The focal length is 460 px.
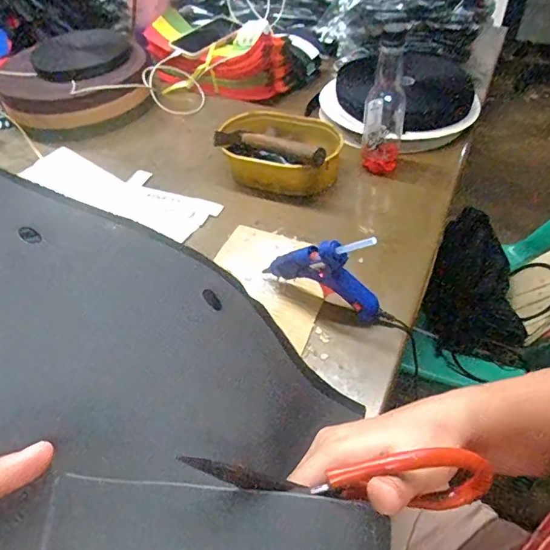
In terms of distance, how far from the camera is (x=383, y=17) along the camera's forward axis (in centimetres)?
83.1

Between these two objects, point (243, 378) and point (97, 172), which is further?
point (97, 172)

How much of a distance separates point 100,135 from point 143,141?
4.87 inches

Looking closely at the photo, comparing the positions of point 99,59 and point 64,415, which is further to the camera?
point 99,59

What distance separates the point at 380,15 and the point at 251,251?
0.528m

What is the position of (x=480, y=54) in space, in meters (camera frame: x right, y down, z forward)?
(0.397, -0.426, 0.900)

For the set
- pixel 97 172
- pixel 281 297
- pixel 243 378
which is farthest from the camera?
pixel 97 172

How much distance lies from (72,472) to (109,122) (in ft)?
2.555

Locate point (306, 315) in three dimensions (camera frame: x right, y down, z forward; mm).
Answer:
(36, 47, 540)

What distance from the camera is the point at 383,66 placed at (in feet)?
2.029

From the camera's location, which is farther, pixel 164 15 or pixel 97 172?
pixel 164 15

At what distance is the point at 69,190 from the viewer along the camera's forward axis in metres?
0.710

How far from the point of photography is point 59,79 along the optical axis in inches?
31.21

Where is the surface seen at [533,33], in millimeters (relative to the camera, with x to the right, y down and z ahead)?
(1278, -1194, 2294)

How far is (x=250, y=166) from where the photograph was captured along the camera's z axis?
67.7 centimetres

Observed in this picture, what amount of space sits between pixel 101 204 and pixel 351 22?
55.8 cm

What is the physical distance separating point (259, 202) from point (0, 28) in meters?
0.727

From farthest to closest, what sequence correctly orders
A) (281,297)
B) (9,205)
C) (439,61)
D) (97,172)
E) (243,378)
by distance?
(439,61) > (97,172) > (281,297) > (243,378) > (9,205)

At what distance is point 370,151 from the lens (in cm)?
71.6

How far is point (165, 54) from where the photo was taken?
34.76 inches

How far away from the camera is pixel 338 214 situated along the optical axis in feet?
2.222

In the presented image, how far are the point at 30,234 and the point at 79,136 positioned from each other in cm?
67.1

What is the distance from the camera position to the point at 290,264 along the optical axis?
0.532m
